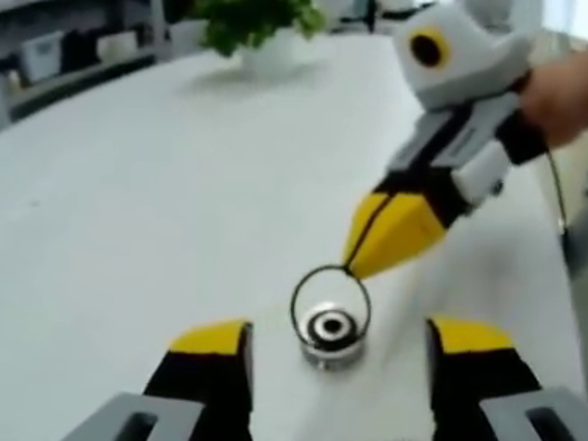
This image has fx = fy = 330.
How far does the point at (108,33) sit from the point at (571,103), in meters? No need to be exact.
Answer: 2.98
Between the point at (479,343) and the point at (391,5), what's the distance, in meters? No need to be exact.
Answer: 5.10
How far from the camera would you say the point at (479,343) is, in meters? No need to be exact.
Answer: 0.08
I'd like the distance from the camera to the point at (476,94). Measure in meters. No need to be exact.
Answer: 0.17
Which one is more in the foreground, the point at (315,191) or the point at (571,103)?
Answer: point at (571,103)
